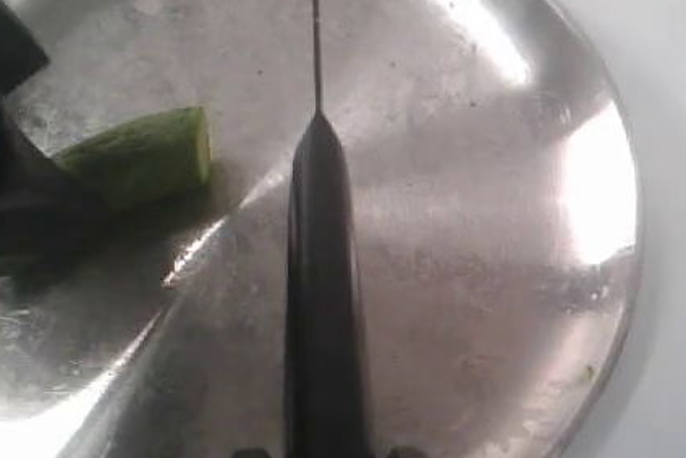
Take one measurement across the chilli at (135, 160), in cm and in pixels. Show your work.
True span ≈ 2.7 cm
Opposite edges: (125, 123), (148, 202)
Apparent span = √((148 - 125)² + (202 - 123)²) = 82 px
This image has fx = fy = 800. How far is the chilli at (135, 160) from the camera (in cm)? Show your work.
Distance = focal length · true span / apparent span = 800 · 2.7 / 82 = 26.3 cm
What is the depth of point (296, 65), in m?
0.30
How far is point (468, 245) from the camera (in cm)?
26.4
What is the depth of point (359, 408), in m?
0.12
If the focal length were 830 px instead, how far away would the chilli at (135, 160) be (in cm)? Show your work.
Distance = focal length · true span / apparent span = 830 · 2.7 / 82 = 27.3 cm
